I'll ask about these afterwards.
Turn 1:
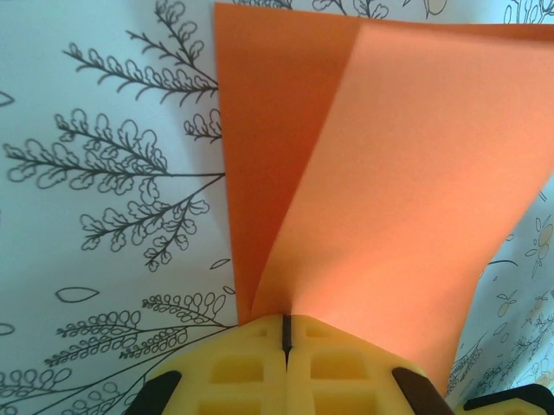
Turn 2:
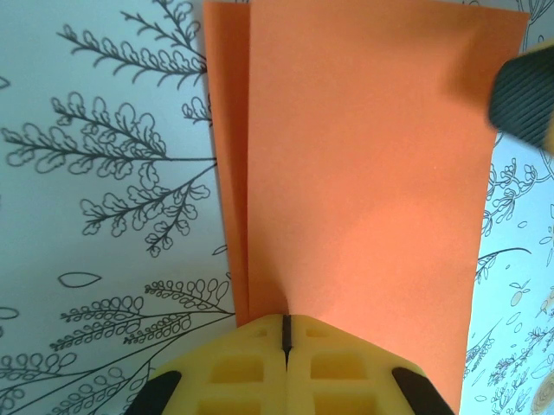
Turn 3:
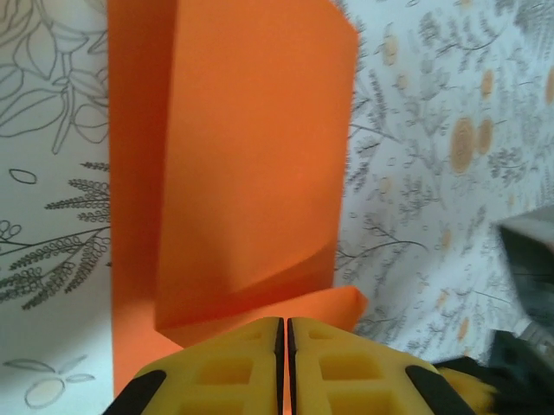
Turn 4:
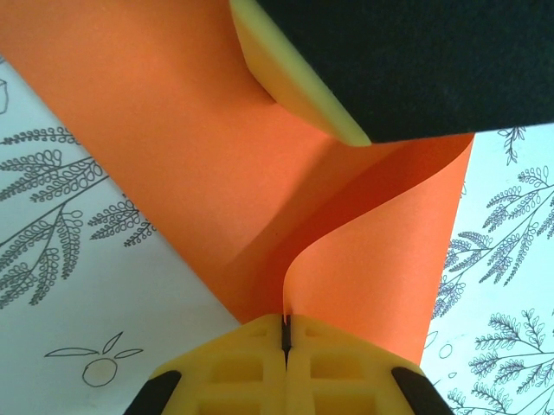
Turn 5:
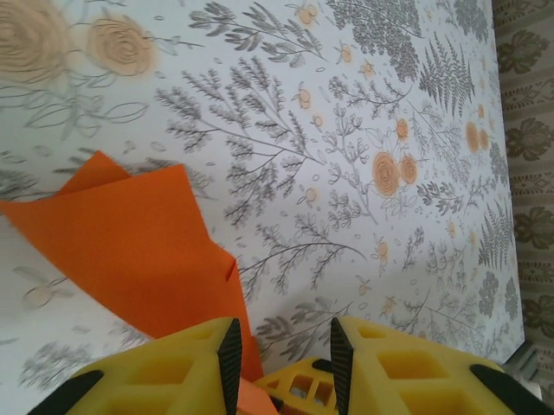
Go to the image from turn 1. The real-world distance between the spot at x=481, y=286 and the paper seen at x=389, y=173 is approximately 9.1cm.
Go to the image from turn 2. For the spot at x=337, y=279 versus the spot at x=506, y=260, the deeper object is the spot at x=506, y=260.
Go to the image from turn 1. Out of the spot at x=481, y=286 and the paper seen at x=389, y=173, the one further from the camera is the spot at x=481, y=286.
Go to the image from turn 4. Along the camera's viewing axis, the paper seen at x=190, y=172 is 8.9cm out.
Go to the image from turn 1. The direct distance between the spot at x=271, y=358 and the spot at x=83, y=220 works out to 4.5cm.
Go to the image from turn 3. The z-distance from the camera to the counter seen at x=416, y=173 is 20.0cm.
